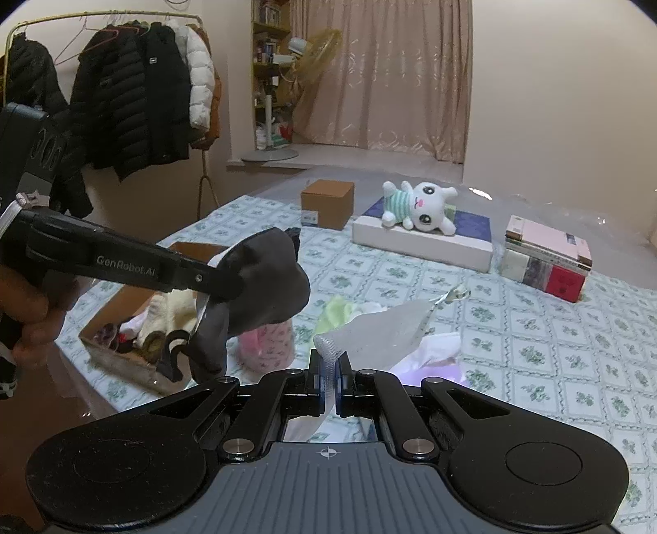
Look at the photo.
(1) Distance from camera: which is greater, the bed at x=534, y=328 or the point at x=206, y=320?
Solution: The bed at x=534, y=328
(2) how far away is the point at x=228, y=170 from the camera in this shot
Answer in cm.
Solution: 194.3 centimeters
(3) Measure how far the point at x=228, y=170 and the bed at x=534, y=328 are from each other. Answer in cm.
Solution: 200.5 centimeters
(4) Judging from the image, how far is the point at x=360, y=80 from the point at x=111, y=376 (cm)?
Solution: 240.4 centimeters
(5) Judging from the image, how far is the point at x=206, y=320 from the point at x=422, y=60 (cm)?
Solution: 238.1 centimeters
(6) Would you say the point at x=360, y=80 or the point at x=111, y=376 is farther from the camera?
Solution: The point at x=360, y=80
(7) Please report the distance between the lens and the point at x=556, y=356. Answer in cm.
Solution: 43.4 centimeters
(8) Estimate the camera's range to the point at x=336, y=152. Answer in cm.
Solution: 208.0 centimeters
